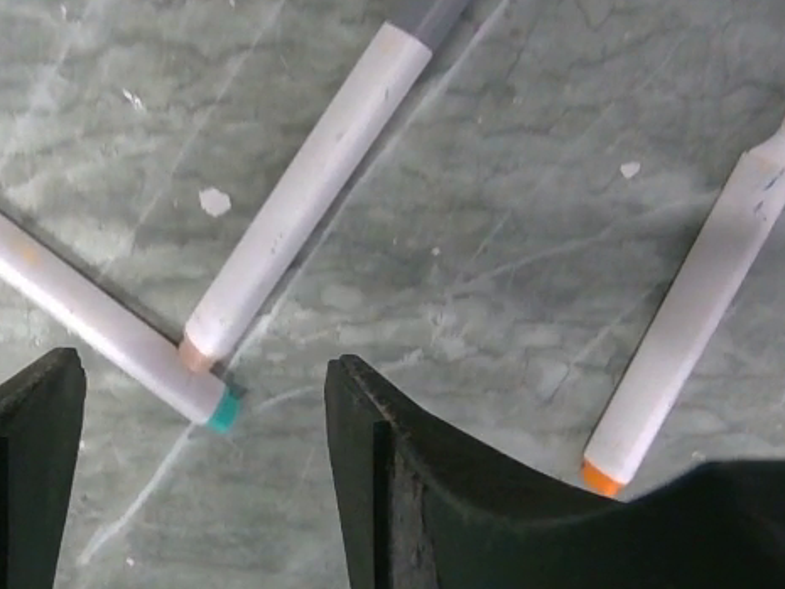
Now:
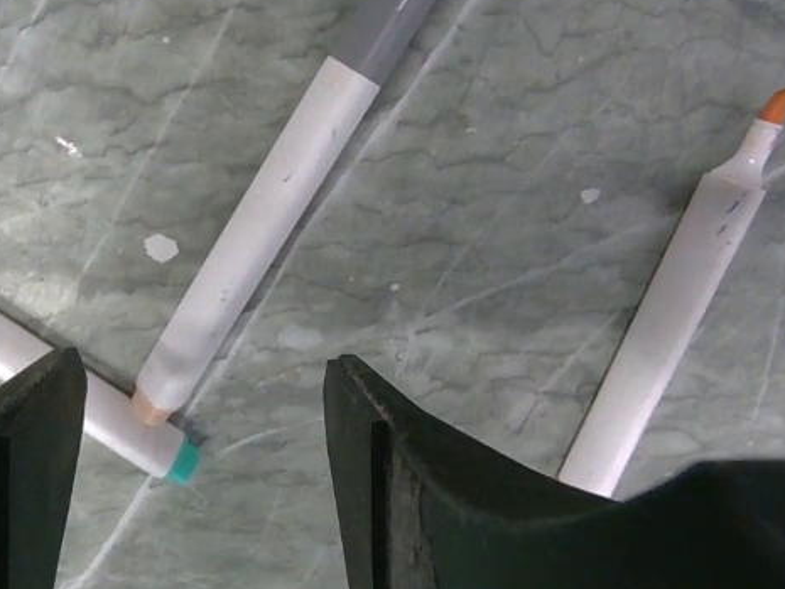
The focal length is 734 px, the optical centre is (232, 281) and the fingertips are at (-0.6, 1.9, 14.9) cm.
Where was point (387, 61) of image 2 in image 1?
[440, 29]
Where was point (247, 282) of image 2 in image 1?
[294, 240]
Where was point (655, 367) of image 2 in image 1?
[687, 343]
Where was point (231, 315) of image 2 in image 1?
[277, 271]
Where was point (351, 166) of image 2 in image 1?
[401, 130]
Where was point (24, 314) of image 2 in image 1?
[81, 260]
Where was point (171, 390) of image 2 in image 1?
[215, 341]
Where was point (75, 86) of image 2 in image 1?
[144, 43]
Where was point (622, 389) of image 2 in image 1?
[652, 363]
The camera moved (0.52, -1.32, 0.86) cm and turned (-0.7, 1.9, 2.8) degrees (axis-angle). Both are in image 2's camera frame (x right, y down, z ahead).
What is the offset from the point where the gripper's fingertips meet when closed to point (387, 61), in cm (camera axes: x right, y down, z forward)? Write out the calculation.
Same point in image 1: (440, 29)
Lens distortion: small
Corrected for the turn = (440, 29) rotated by (0.7, -1.9, -2.8) degrees = (402, 12)
Parallax in y = 12 - 61 = -49 px
Pixels from centre = 12 - 281 = -269 px
Depth = (focal length · move down - pixels from centre · move ahead) / parallax = (734 · (-1.32) - (-269) · 0.86) / (-49) = (-968.88 - (-231.34)) / (-49) = -737.54 / (-49) = 15.1 cm
Right of the camera = (x - centre x) · depth / focal length = (387 - 232) · 15.1 / 734 = 3.2 cm
Down from the camera = (y - centre y) · depth / focal length = (61 - 281) · 15.1 / 734 = -4.5 cm
Offset = (right, down, depth) - fingertips = (3.2, -4.5, 15.1) - (-0.6, 1.9, 14.9) = (3.8, -6.4, 0.2) cm
Between the fingers? no
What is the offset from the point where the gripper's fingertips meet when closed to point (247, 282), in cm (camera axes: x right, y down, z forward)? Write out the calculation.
Same point in image 1: (294, 240)
Lens distortion: small
Corrected for the turn = (294, 240) rotated by (0.7, -1.9, -2.8) degrees = (267, 229)
Parallax in y = 229 - 282 = -53 px
Pixels from centre = 229 - 281 = -52 px
Depth = (focal length · move down - pixels from centre · move ahead) / parallax = (734 · (-1.32) - (-52) · 0.86) / (-53) = (-968.88 - (-44.72)) / (-53) = -924.16 / (-53) = 17.4 cm
Right of the camera = (x - centre x) · depth / focal length = (247 - 232) · 17.4 / 734 = 0.4 cm
Down from the camera = (y - centre y) · depth / focal length = (282 - 281) · 17.4 / 734 = 0.0 cm
Offset = (right, down, depth) - fingertips = (0.4, 0.0, 17.4) - (-0.6, 1.9, 14.9) = (1.0, -1.9, 2.5) cm
Between the fingers? no
